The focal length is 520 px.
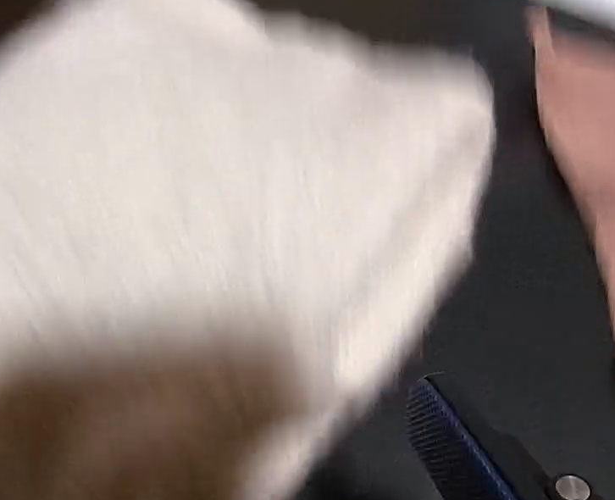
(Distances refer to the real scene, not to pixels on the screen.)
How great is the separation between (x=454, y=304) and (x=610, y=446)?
108mm

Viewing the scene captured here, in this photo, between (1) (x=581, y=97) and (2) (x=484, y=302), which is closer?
(2) (x=484, y=302)

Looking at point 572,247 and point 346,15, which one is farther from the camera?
point 346,15

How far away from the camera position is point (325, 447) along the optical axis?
0.679ft

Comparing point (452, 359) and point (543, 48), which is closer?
point (452, 359)

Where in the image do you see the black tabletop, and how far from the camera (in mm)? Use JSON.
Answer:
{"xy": [513, 337], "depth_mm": 235}

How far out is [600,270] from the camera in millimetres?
259

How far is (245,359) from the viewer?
219mm

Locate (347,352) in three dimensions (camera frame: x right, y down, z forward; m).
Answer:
(0.018, 0.044, 0.224)

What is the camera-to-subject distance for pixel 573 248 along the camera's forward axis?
267 mm

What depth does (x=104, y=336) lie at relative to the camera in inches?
8.58

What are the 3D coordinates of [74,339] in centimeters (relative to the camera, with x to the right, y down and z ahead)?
(-10.3, 4.2, 21.5)

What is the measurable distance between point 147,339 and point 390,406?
0.110m

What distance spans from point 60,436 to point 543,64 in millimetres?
375

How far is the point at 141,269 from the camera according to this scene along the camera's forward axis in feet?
0.776

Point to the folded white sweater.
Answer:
(163, 168)

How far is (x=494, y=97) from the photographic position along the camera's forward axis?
1.123 ft

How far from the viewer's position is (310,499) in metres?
0.194

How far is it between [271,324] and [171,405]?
56mm
